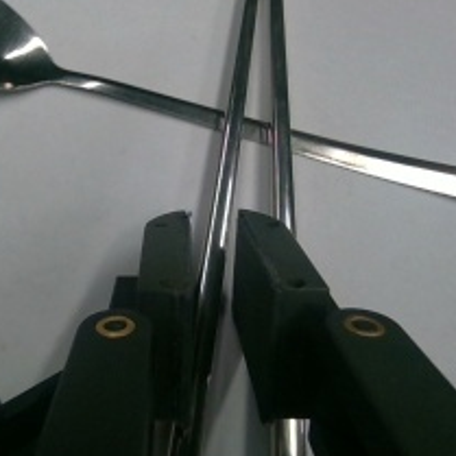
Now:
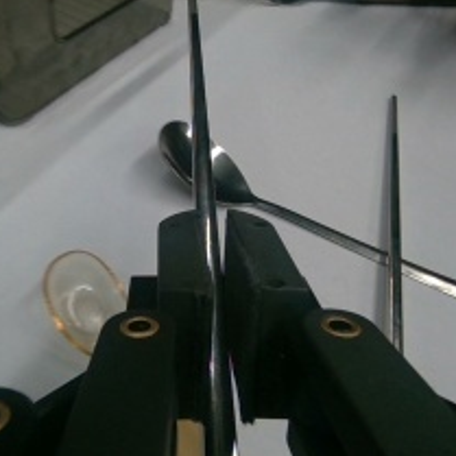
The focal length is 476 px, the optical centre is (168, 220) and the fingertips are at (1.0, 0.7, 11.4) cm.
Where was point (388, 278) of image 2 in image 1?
[273, 162]
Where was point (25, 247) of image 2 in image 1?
out of view
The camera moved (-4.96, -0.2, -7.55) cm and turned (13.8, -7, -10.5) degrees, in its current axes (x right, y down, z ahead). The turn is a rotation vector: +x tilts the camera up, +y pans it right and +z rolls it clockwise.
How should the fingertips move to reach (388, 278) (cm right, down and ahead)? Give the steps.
Same point in image 1: (273, 162)
Lens distortion: small
Without the rotation = (273, 162) rotated by (-13.8, 7, 10.5) degrees = (335, 303)
Parallax in x = 335 - 388 = -53 px
Pixels from centre = 335 - 168 = 167 px
Depth = (focal length * move right - pixels from centre * move ahead) / parallax = (476 * (-4.96) - 167 * (-7.55)) / (-53) = (-2360.96 - (-1260.85)) / (-53) = -1100.11 / (-53) = 20.8 cm
Right of the camera = (x - centre x) * depth / focal length = (388 - 168) * 20.8 / 476 = 9.6 cm
Down from the camera = (y - centre y) * depth / focal length = (278 - 220) * 20.8 / 476 = 2.5 cm
From the fingertips = (right, down, depth) - fingertips = (9.6, 2.5, 20.8) - (1.0, 0.7, 11.4) = (8.6, 1.8, 9.4) cm
If I closed now, would that point be between the fingertips? no
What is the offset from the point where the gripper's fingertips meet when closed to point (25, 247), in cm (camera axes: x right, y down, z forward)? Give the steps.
Same point in image 1: out of view, so can't triangulate
Depth by eye ~ 19.4 cm
Right of the camera = (x - centre x) * depth / focal length = (25 - 168) * 19.4 / 476 = -5.8 cm
Down from the camera = (y - centre y) * depth / focal length = (247 - 220) * 19.4 / 476 = 1.1 cm
From the fingertips = (right, down, depth) - fingertips = (-5.8, 1.1, 19.4) - (1.0, 0.7, 11.4) = (-6.8, 0.4, 8.0) cm
If I closed now, would that point be between the fingertips? no
